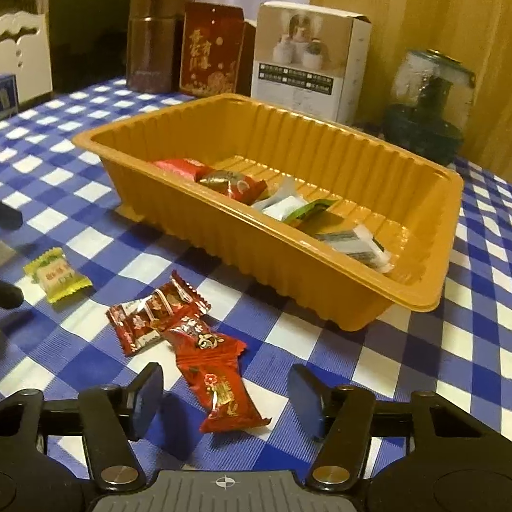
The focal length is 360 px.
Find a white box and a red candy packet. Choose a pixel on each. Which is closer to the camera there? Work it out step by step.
White box: pixel (310, 49), depth ≈ 38.7 cm
Red candy packet: pixel (138, 321), depth ≈ 19.5 cm
Compare the depths: 19.5 < 38.7
Answer: red candy packet
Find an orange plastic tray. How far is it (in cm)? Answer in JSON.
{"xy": [403, 195], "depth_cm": 29.8}
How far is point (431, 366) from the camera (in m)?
0.197
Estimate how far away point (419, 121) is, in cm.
39.8
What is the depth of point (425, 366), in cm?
19.7
